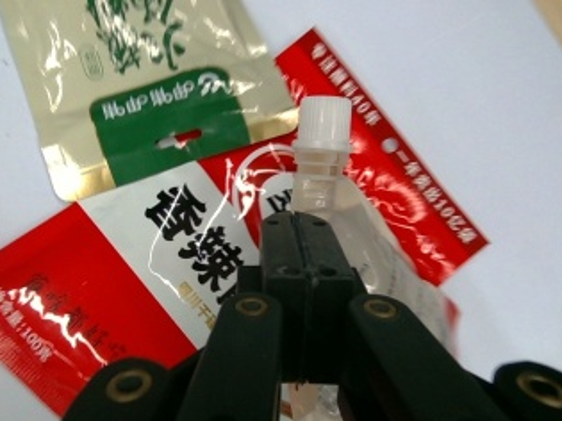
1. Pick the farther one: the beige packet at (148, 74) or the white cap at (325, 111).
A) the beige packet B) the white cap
A)
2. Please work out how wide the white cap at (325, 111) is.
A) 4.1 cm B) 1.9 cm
B)
